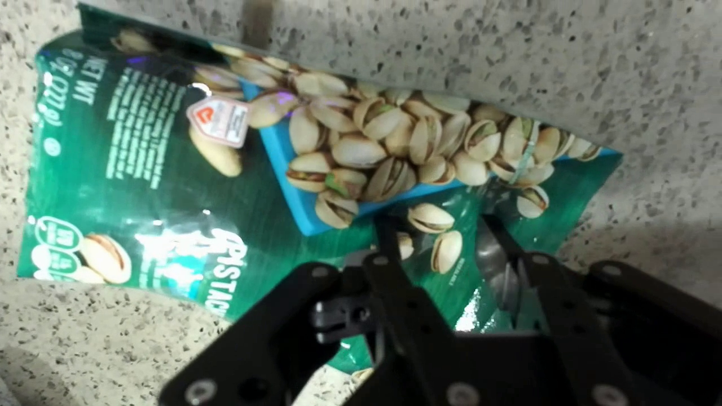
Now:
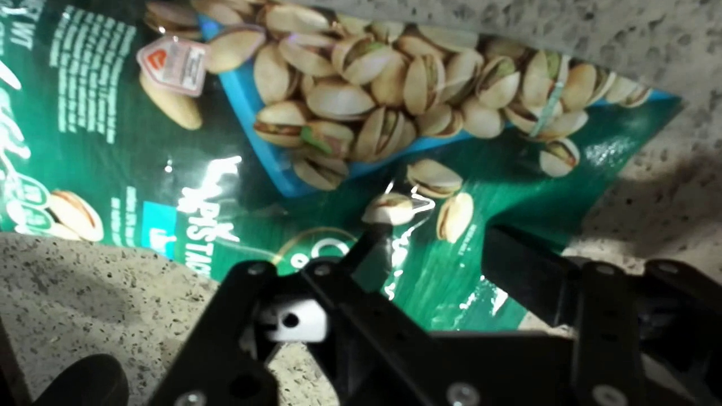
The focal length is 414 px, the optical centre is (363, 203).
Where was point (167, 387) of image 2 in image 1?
on the gripper
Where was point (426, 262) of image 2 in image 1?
hidden
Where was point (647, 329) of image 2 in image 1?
on the gripper
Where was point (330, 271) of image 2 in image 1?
on the gripper
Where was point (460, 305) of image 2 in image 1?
hidden
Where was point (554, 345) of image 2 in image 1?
on the gripper
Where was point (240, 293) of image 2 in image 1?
on the gripper
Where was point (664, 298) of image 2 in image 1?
on the gripper
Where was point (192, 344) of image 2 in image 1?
on the gripper
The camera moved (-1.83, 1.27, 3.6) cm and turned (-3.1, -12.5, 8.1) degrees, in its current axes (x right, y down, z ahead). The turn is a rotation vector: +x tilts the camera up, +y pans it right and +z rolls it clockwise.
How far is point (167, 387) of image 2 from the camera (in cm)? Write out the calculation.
Match in image 1: it moves with the camera, so can't triangulate
Depth by eye ≈ 8.0 cm
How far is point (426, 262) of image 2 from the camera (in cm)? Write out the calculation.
Match in image 1: hidden, so can't triangulate
Depth by eye ≈ 16.0 cm
